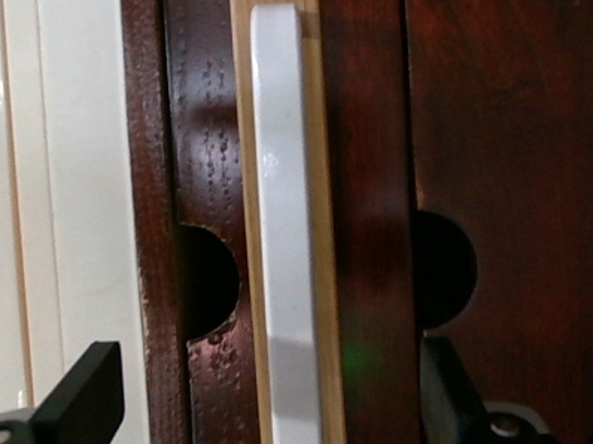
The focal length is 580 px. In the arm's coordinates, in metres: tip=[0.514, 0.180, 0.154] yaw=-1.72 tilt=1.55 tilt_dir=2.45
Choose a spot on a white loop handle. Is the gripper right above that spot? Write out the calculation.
White loop handle: at (282, 251)
Where the gripper would land: (278, 325)
Gap right in the image ≈ -0.019 m
Gap up in the image ≈ 0.007 m
Image right, in the arm's axes = (cos(yaw), sin(yaw)) = (cos(-1.72), sin(-1.72)) = (-0.149, -0.989)
Image up, in the arm's axes = (-sin(yaw), cos(yaw)) = (0.989, -0.149)
Move = gap right × image right + gap up × image up = -0.019 × (-0.149, -0.989) + 0.007 × (0.989, -0.149) = (0.010, 0.018) m
New position = tip + move = (0.514, 0.180) + (0.010, 0.018) = (0.524, 0.198) m
Distance to move = √(0.010² + 0.018²) = 0.021 m
Lined up (within 0.02 m)? 0.021 ≥ 0.02, so no
